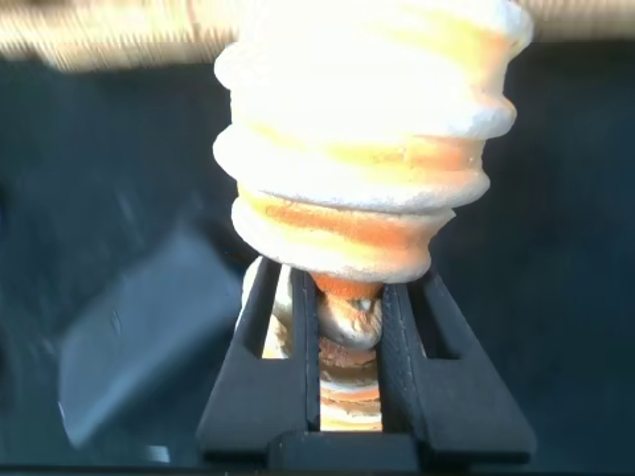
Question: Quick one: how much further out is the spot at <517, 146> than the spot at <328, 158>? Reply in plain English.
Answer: Depth-wise, the spot at <517, 146> exceeds the spot at <328, 158> by 0.145 m.

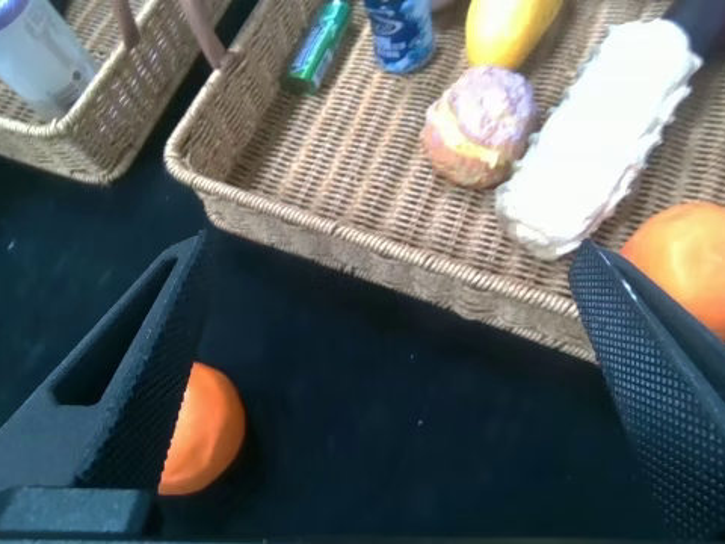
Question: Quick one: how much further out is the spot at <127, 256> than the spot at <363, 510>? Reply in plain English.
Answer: Depth-wise, the spot at <127, 256> exceeds the spot at <363, 510> by 0.090 m.

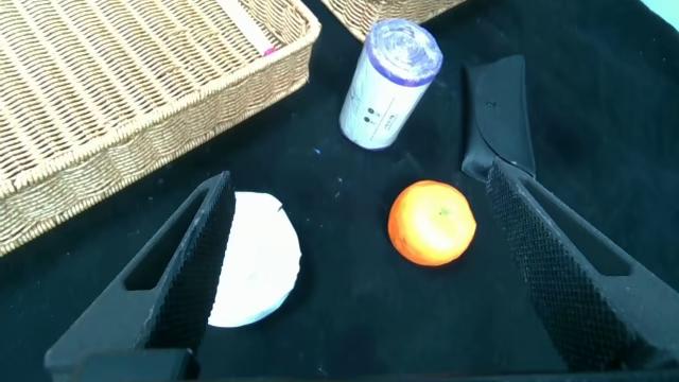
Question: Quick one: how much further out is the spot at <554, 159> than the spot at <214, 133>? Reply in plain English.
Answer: Depth-wise, the spot at <554, 159> exceeds the spot at <214, 133> by 0.084 m.

